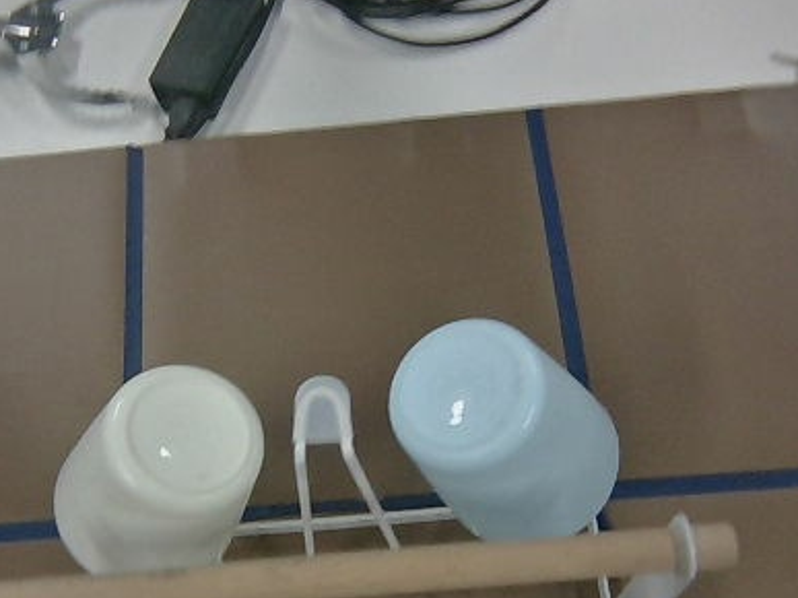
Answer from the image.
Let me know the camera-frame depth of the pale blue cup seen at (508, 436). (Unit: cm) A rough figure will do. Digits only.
34
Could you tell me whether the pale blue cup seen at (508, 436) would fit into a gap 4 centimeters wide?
No.
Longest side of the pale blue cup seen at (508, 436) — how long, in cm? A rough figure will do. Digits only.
10
